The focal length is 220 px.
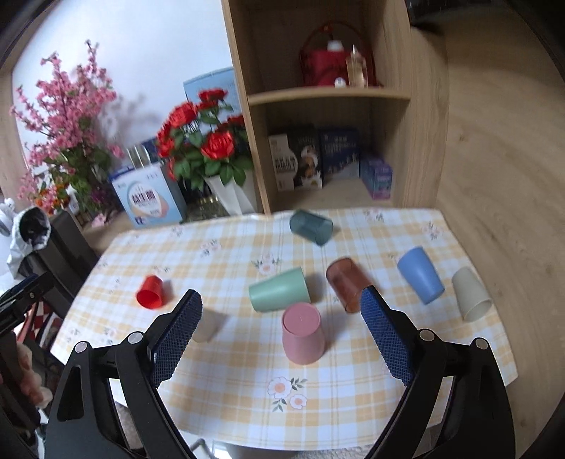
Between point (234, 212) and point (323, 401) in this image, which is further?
point (234, 212)

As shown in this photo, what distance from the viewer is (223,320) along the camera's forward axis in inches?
15.86

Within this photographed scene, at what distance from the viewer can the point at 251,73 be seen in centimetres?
50.4

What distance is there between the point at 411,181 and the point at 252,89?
20.35 inches

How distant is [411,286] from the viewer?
38.8 centimetres

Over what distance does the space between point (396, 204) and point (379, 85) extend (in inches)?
15.76

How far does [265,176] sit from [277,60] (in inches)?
18.89

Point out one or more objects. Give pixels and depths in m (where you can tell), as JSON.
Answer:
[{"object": "checked tablecloth", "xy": [247, 405], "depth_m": 0.265}, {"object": "pink cup", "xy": [302, 333], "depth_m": 0.258}, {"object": "wooden shelf", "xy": [328, 95]}]

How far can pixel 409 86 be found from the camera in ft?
1.25

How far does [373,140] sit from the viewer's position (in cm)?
75.2

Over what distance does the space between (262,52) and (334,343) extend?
91.3cm

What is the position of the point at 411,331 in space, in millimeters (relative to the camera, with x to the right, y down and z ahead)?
(55, 40, 72)

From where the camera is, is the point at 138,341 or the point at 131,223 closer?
the point at 138,341

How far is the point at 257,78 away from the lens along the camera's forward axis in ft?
1.91

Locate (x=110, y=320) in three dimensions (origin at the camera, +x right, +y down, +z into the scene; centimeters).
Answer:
(-44.4, 22.5, 41.4)

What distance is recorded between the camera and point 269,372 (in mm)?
309

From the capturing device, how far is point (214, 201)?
862 millimetres

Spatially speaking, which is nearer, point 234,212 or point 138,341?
point 138,341
